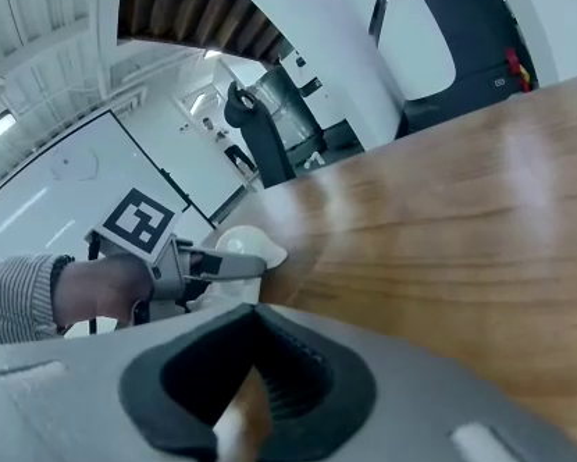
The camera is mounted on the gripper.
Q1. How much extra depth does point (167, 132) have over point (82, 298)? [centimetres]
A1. 263 cm

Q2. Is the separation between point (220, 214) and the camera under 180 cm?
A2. nope

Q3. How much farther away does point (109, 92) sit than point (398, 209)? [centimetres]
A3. 146 cm

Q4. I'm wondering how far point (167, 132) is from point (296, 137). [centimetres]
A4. 216 cm

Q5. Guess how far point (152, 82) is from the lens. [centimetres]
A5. 250 cm

